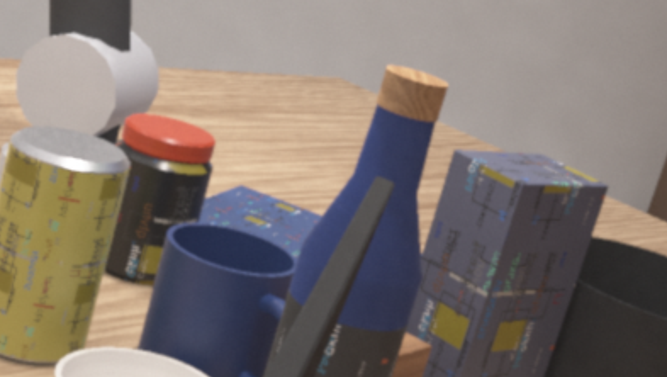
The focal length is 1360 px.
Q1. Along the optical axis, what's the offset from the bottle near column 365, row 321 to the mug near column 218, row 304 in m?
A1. 0.126 meters

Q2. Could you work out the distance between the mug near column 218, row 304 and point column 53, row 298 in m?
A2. 0.090 meters

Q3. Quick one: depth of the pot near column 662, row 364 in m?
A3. 0.862 meters

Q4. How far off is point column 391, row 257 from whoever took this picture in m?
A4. 0.629 meters

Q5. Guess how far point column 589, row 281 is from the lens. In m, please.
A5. 1.017 meters

